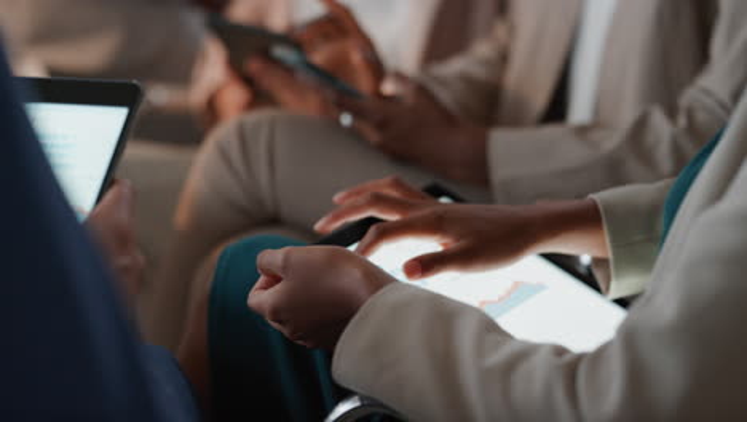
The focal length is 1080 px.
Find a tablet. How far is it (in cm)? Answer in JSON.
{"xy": [508, 293], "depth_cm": 82.5}
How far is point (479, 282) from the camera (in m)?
0.81
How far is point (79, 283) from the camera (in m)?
0.54
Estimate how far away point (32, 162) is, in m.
0.53
